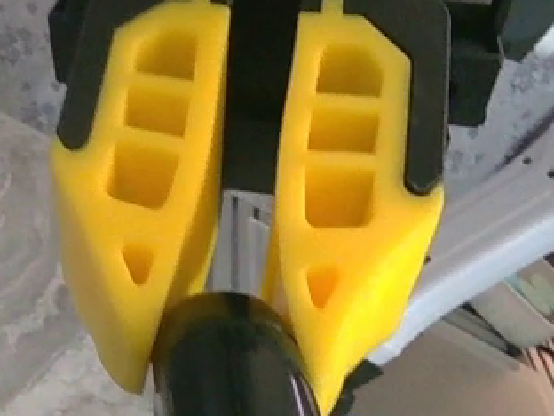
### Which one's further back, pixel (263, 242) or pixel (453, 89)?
pixel (263, 242)

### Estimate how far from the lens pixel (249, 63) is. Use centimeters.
15.6 centimetres

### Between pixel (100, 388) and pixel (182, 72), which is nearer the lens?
pixel (182, 72)

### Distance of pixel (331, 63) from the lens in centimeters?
12.6 centimetres

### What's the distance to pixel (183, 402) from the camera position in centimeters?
8.7 centimetres

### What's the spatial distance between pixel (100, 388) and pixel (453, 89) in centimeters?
40.6 centimetres

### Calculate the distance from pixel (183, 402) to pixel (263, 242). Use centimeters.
69.4 centimetres

